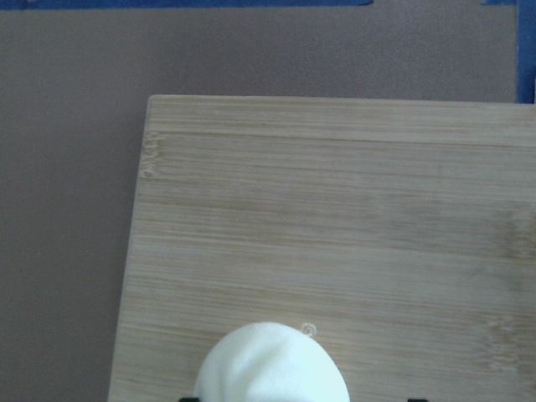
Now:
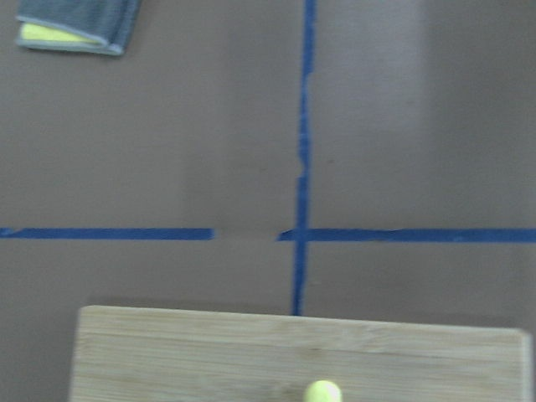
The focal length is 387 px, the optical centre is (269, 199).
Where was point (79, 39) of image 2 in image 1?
out of view
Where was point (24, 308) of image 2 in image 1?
[48, 110]
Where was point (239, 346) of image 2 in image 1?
[448, 147]
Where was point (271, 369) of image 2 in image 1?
[510, 184]
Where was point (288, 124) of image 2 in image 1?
out of view
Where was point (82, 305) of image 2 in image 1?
[150, 102]
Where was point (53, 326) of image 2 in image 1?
[96, 136]
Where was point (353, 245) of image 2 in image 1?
out of view
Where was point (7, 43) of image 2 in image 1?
out of view
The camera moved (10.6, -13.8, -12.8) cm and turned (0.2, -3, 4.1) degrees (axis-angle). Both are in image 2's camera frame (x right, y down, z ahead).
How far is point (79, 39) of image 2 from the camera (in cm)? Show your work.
In image 1: out of view, so can't triangulate
Estimated depth ≈ 35.8 cm
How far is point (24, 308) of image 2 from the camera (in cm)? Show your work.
In image 1: (48, 110)
Lens distortion: small
Corrected for the turn = (48, 110) rotated by (-0.2, 3, -4.1) degrees = (69, 129)
Disparity in y = 129 − 308 = -179 px
Pixels from centre = 129 − 199 = -70 px
Depth = (focal length × move down − pixels from centre × move ahead) ÷ disparity = (387 × (-13.8) − (-70) × (-12.8)) ÷ (-179) = (-5340.6 − 896) ÷ (-179) = -6236.6 ÷ (-179) = 34.8 cm
